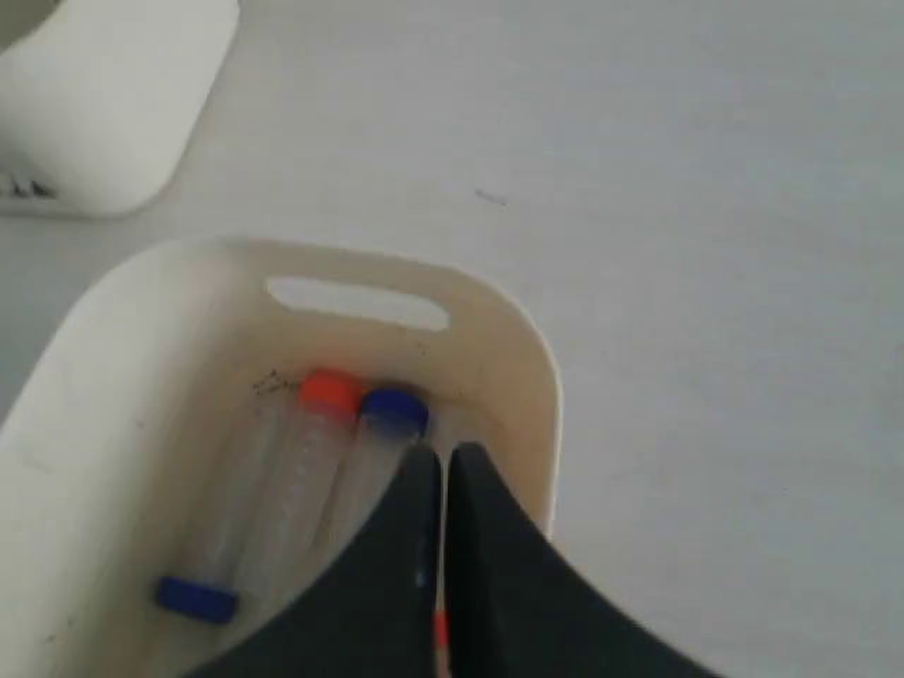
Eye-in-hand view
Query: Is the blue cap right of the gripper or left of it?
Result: left
